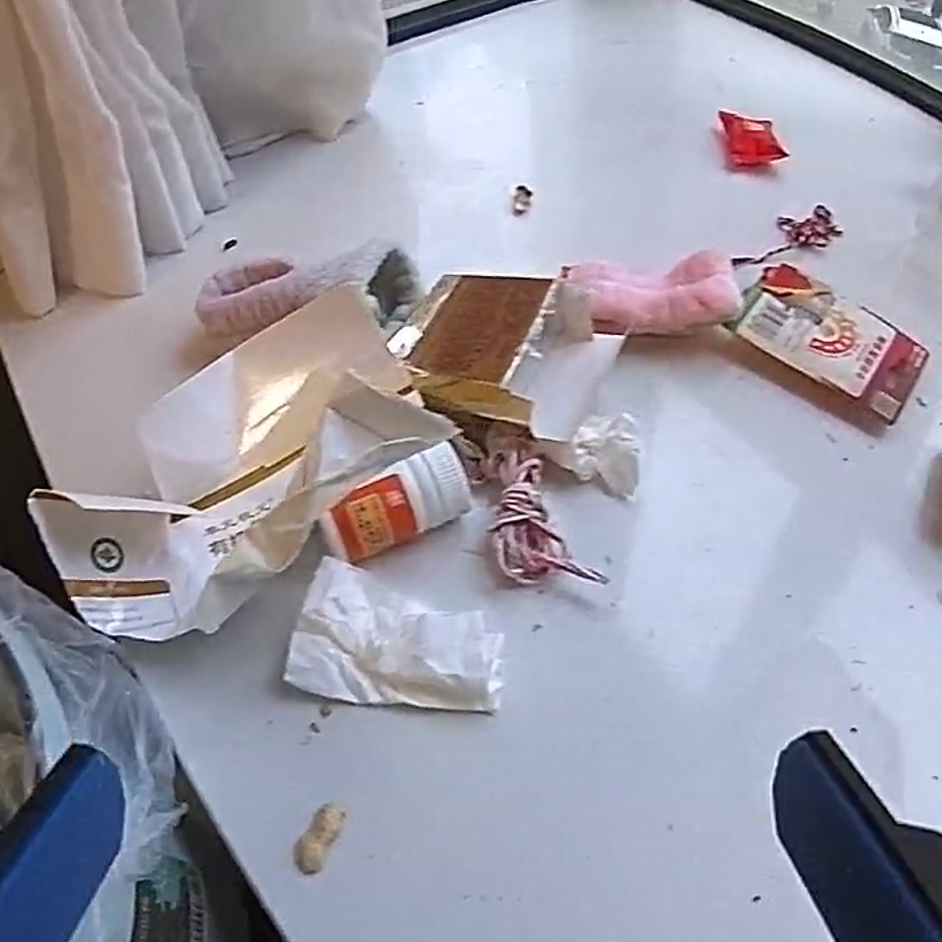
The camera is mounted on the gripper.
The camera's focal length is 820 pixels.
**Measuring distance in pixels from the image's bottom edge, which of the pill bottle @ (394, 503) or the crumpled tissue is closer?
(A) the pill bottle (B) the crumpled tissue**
(B)

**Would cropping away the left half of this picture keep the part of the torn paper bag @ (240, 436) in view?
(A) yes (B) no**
(B)

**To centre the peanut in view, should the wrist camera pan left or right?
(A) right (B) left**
(B)

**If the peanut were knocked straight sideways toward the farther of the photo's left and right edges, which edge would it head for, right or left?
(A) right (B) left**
(A)

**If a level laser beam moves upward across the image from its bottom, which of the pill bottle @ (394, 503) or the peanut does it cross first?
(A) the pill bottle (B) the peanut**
(B)

